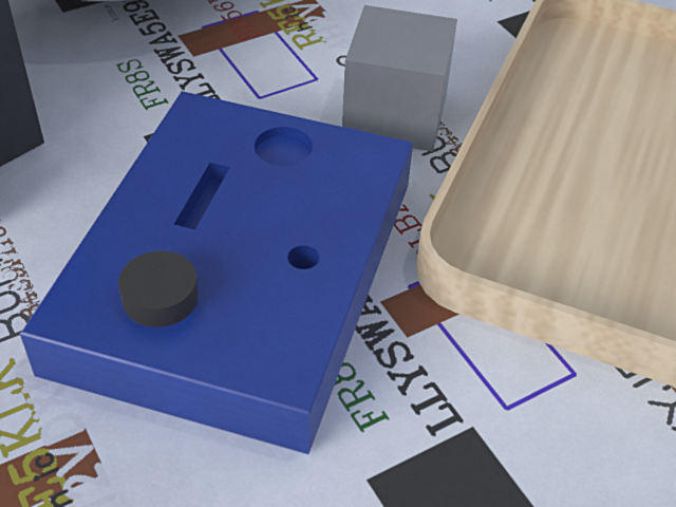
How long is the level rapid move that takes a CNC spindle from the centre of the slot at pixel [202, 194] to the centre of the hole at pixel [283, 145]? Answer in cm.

around 3 cm

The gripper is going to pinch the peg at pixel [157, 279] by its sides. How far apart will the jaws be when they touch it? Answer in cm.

around 2 cm

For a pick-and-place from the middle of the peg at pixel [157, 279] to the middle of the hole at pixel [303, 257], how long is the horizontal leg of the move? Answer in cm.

around 4 cm

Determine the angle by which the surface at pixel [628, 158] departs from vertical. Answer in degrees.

around 90°

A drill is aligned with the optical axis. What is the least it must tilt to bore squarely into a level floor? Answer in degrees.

around 42°

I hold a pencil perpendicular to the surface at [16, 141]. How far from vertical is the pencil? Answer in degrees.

around 90°

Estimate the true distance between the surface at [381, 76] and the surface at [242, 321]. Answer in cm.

around 10 cm

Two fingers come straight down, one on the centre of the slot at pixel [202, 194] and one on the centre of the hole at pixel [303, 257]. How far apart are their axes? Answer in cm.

around 4 cm

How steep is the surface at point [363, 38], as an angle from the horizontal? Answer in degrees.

around 0°

